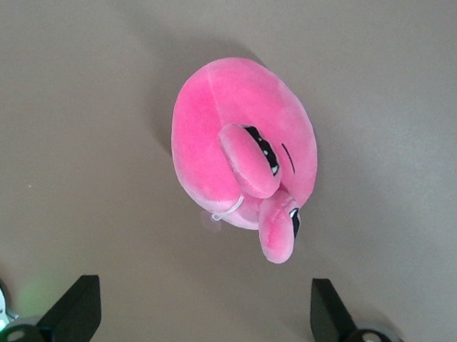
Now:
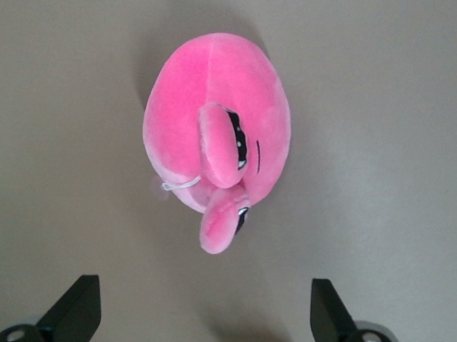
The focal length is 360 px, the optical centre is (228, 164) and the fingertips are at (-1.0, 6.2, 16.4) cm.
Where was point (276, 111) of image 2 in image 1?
[289, 110]
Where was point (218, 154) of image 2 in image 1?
[250, 168]
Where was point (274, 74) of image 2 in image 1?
[274, 78]
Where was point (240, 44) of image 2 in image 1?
[234, 64]
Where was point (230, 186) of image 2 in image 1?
[273, 194]
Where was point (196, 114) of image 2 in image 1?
[217, 140]
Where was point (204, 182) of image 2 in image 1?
[248, 199]
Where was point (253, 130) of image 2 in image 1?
[275, 135]
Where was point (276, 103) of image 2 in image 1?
[286, 103]
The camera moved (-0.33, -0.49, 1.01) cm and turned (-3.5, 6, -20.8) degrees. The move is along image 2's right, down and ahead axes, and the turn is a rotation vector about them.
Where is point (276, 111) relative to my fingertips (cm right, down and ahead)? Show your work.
Match in image 1: (289, 110)
Lens distortion: small
Without the rotation = (289, 110) rotated by (3.5, -6, 20.8) degrees = (271, 107)
Parallax in x = 271 − 276 = -5 px, too small to triangulate
Depth ≈ 32.3 cm
Right of the camera = (x − centre x) × depth / focal length = (276 − 228) × 32.3 / 360 = 4.3 cm
Down from the camera = (y − centre y) × depth / focal length = (111 − 164) × 32.3 / 360 = -4.8 cm
Offset = (right, down, depth) − fingertips = (4.3, -4.8, 32.3) − (-1.0, 6.2, 16.4) = (5.3, -11.0, 15.9) cm
Between the fingers? no
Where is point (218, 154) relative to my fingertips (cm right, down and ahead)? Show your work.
Match in image 1: (250, 168)
Lens distortion: small
Without the rotation = (250, 168) rotated by (3.5, -6, 20.8) degrees = (214, 147)
Parallax in y = 147 − 154 = -7 px, too small to triangulate
Depth ≈ 24.9 cm
Right of the camera = (x − centre x) × depth / focal length = (218 − 228) × 24.9 / 360 = -0.7 cm
Down from the camera = (y − centre y) × depth / focal length = (154 − 164) × 24.9 / 360 = -0.7 cm
Offset = (right, down, depth) − fingertips = (-0.7, -0.7, 24.9) − (-1.0, 6.2, 16.4) = (0.3, -6.9, 8.5) cm
Between the fingers? no
